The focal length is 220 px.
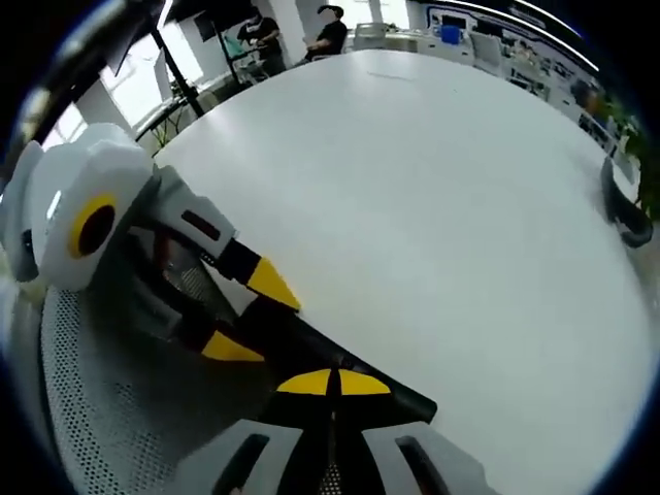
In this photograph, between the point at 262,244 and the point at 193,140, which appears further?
the point at 193,140

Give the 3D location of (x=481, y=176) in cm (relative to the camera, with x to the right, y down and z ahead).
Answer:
(17.3, -10.4, 19.5)

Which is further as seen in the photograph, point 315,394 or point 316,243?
point 316,243

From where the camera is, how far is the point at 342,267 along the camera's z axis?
0.577 feet

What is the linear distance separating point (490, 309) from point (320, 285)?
140 mm

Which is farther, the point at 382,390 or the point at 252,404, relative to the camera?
the point at 252,404

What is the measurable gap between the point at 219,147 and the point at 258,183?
7.89 inches

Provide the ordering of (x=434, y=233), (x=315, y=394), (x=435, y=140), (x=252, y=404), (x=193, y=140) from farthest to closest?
(x=193, y=140)
(x=435, y=140)
(x=434, y=233)
(x=252, y=404)
(x=315, y=394)

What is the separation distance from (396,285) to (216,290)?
5.89 inches

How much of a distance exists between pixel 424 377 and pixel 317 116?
39.7cm

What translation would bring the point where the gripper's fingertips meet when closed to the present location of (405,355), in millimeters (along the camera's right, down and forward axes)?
(40, 7, 9)

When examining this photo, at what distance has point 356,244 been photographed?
183mm

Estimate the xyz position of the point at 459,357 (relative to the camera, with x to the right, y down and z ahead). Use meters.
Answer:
(0.091, 0.066, 0.127)

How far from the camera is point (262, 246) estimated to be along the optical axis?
0.658 feet

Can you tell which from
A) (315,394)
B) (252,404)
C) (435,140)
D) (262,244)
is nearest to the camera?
(315,394)

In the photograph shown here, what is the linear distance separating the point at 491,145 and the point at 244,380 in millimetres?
399

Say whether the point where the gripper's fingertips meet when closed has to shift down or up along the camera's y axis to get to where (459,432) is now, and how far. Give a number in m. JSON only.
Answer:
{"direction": "down", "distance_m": 0.063}

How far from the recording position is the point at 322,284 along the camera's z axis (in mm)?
173

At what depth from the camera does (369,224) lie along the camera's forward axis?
0.190 metres

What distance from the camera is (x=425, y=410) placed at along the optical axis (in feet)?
0.321

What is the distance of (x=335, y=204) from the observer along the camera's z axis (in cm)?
20.7

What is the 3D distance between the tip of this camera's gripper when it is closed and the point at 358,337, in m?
0.023

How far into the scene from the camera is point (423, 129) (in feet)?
0.818

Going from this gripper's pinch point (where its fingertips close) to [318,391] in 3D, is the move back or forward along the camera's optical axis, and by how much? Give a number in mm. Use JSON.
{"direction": "back", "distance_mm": 50}

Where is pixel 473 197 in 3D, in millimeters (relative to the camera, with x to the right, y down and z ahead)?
(147, -71, 183)

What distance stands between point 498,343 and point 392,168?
0.664 feet

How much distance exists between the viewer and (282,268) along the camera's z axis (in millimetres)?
185
